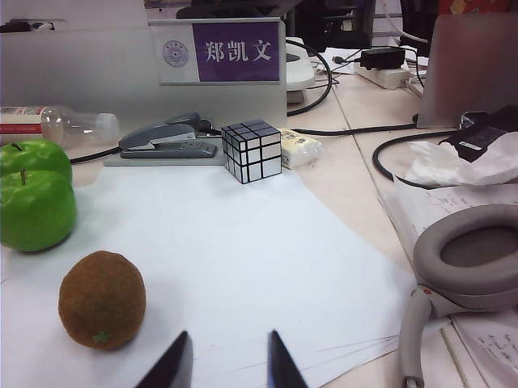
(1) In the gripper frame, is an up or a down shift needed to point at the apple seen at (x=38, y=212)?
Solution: Shift down.
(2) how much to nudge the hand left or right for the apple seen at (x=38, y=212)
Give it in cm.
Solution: Just about 20.0 cm to the left.
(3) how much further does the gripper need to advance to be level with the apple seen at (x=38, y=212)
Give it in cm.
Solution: The apple seen at (x=38, y=212) is 21.0 cm ahead.
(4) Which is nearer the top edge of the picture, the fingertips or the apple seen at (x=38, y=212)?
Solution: The apple seen at (x=38, y=212) is closer to the top edge than the fingertips.
